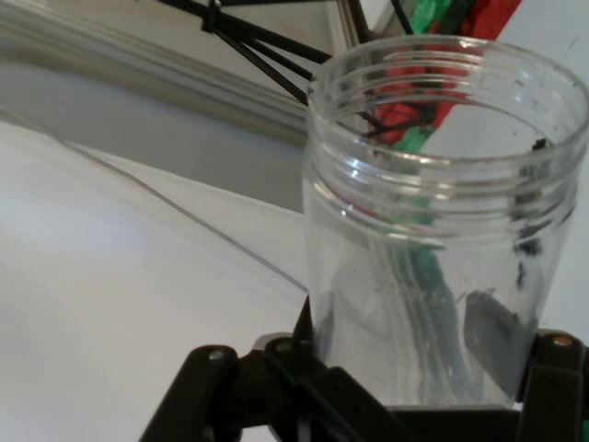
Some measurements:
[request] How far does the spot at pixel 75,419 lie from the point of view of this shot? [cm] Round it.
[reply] 66 centimetres
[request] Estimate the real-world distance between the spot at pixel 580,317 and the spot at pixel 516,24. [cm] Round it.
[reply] 46 centimetres
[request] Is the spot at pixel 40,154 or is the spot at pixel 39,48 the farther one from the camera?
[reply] The spot at pixel 39,48
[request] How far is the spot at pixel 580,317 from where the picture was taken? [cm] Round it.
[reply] 55 centimetres
